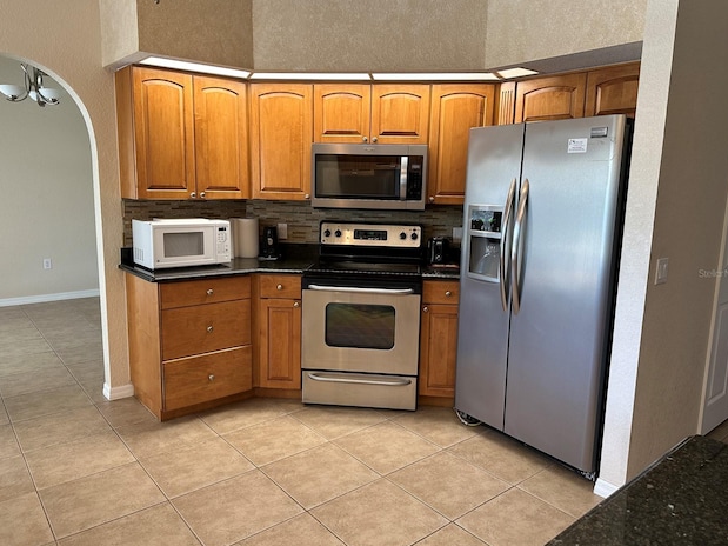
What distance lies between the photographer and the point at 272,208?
13.8ft

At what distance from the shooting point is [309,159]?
3748 millimetres

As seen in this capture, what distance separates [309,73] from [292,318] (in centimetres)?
159

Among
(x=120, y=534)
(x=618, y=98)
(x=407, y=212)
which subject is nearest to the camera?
(x=120, y=534)

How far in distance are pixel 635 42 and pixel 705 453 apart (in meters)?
2.13

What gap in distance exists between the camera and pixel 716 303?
303 centimetres

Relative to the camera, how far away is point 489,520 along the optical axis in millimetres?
2434

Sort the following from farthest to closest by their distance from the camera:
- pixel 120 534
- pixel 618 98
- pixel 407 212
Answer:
pixel 407 212 → pixel 618 98 → pixel 120 534

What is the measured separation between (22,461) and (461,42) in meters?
3.39

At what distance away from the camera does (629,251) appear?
243 centimetres

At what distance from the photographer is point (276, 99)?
371 centimetres

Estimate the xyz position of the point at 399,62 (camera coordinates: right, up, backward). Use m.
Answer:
(0.22, 1.29, -3.34)

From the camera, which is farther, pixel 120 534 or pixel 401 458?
pixel 401 458

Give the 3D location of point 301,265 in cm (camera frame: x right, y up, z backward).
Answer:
(-43, 5, -373)

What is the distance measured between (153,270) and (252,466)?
4.32ft

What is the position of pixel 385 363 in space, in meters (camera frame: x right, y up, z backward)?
(0.14, -0.58, -3.53)

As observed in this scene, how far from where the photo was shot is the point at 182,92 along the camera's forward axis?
3.48 m

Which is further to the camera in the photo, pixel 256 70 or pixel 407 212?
pixel 407 212

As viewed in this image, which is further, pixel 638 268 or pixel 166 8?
pixel 166 8

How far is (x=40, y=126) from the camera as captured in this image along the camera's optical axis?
613cm

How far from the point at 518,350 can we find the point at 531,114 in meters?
1.46

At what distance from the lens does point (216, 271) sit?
3456 mm

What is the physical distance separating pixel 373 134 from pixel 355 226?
0.67 m
